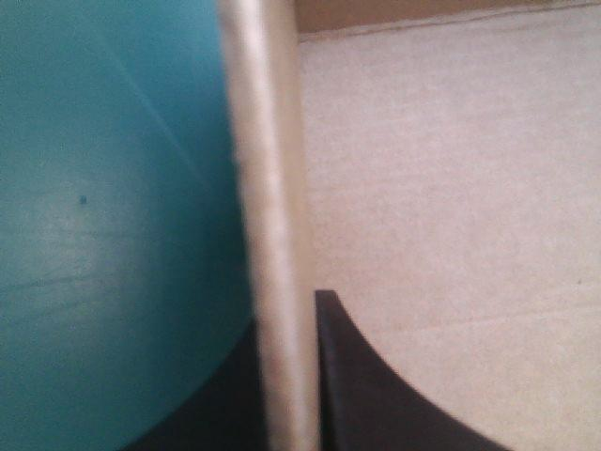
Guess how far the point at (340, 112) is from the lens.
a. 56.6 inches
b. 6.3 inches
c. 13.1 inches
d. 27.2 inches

b.

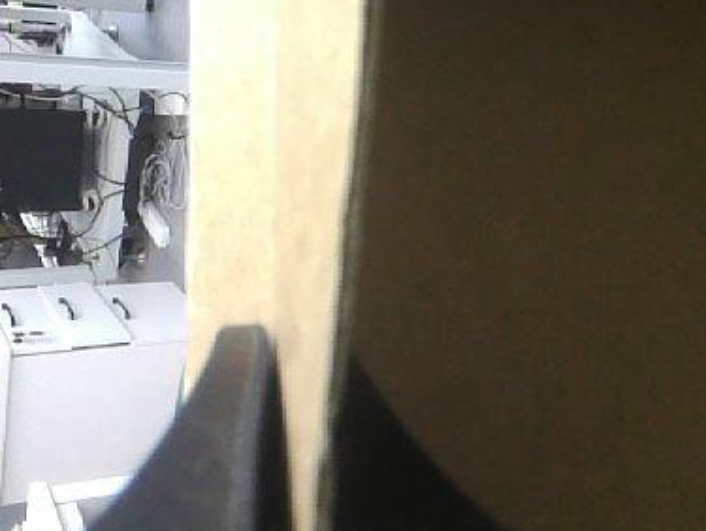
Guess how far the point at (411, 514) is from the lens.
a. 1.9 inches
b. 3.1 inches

b.

